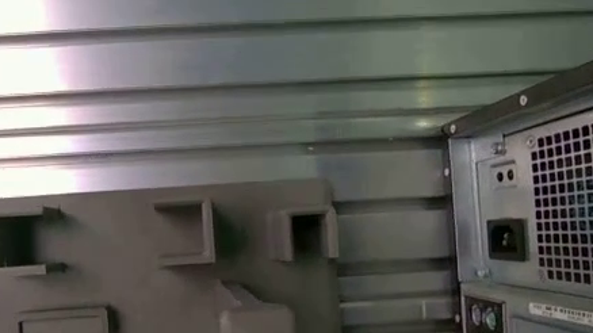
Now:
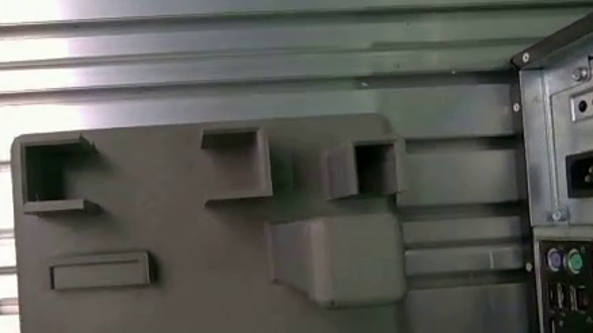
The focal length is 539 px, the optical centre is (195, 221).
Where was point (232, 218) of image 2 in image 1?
[185, 275]
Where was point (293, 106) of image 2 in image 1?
[242, 171]
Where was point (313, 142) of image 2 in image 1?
[260, 205]
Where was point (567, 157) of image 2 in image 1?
[488, 221]
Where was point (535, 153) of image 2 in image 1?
[462, 214]
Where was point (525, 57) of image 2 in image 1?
[452, 128]
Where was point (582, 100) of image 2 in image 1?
[500, 172]
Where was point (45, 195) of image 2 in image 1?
[13, 259]
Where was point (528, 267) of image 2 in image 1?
[457, 318]
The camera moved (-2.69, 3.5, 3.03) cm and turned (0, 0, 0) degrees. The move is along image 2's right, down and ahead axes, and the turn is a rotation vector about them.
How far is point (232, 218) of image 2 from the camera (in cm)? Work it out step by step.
In image 1: (185, 275)
Lens distortion: small
Without the rotation = (185, 275) rotated by (0, 0, 0) degrees = (185, 275)
Disparity in y = 275 - 218 = 57 px
Pixels from centre = 275 - 221 = 54 px
Depth = (focal length * move down - pixels from centre * move ahead) / disparity = (539 * 3.5 - 54 * 3.03) / 57 = (1886.5 - 163.62) / 57 = 1722.88 / 57 = 30.2 cm
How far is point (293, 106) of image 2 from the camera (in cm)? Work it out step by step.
In image 1: (242, 171)
Lens distortion: small
Without the rotation = (242, 171) rotated by (0, 0, 0) degrees = (242, 171)
Disparity in y = 171 - 106 = 65 px
Pixels from centre = 171 - 221 = -50 px
Depth = (focal length * move down - pixels from centre * move ahead) / disparity = (539 * 3.5 - (-50) * 3.03) / 65 = (1886.5 - (-151.5)) / 65 = 2038 / 65 = 31.4 cm
